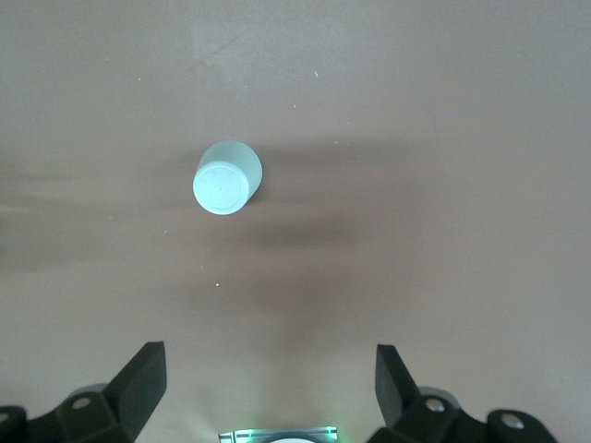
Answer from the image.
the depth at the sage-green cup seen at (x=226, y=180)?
35.4 cm from the camera.
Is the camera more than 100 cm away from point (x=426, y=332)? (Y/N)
N
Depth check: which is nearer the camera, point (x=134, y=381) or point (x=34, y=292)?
I'd say point (x=134, y=381).
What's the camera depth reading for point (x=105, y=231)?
That's 45.8 cm.
